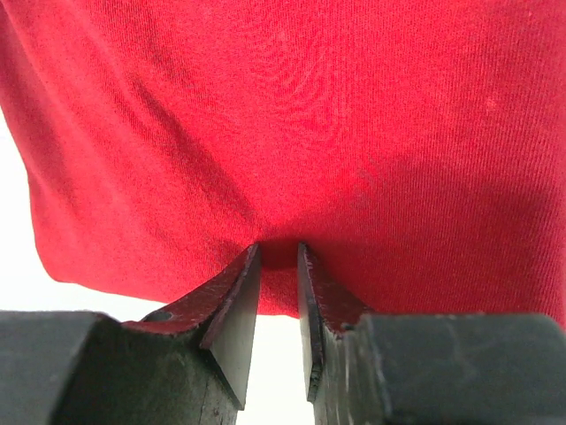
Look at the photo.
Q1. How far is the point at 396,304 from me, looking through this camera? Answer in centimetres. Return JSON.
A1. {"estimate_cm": 13.5}

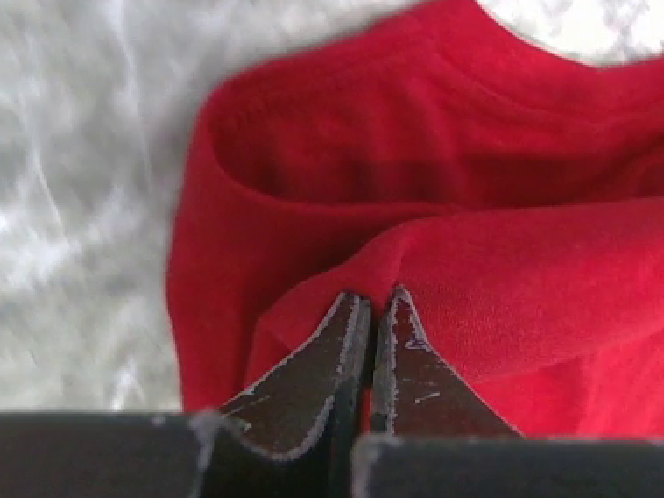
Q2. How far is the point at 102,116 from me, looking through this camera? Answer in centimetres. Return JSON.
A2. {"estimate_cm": 16.5}

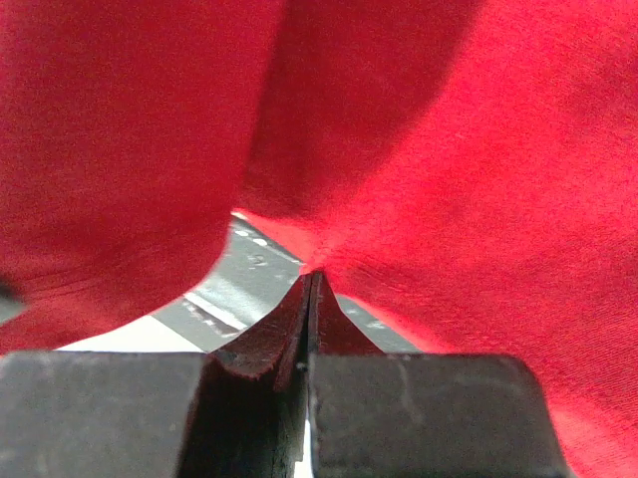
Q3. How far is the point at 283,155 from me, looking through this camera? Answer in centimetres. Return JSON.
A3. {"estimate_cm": 14.4}

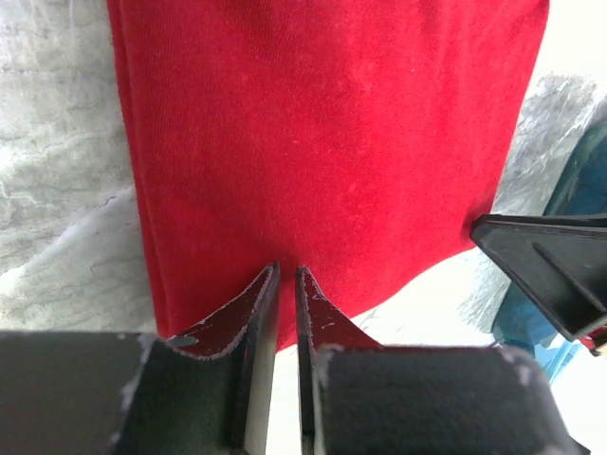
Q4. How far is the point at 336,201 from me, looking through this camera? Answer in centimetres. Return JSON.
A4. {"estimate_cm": 16.2}

